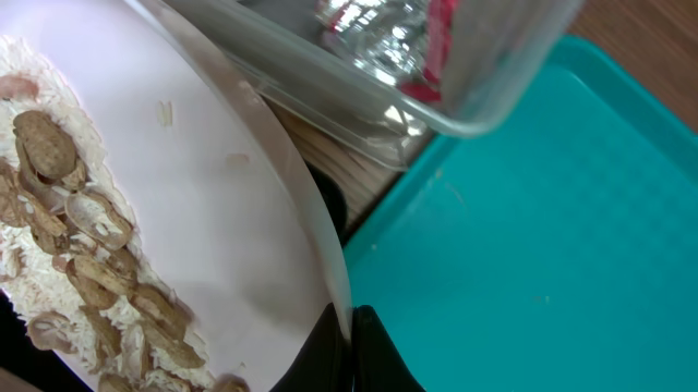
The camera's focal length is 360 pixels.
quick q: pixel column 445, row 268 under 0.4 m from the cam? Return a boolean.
true
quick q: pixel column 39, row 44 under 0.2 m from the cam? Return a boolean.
true
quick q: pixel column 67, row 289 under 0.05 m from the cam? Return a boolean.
false
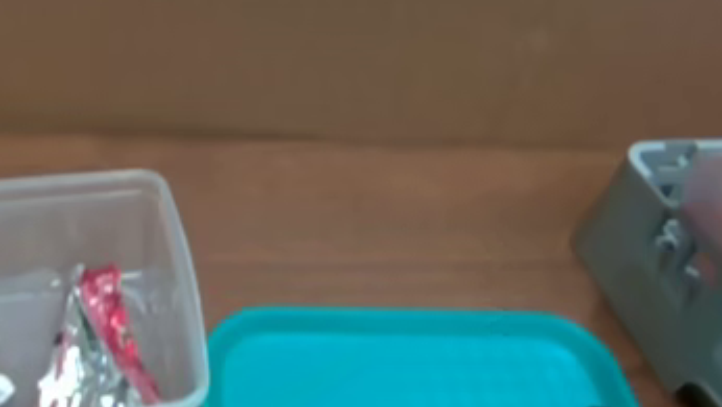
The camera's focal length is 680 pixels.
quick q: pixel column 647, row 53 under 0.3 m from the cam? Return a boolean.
false
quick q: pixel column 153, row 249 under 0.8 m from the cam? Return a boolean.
true
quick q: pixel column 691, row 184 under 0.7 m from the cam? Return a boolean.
true
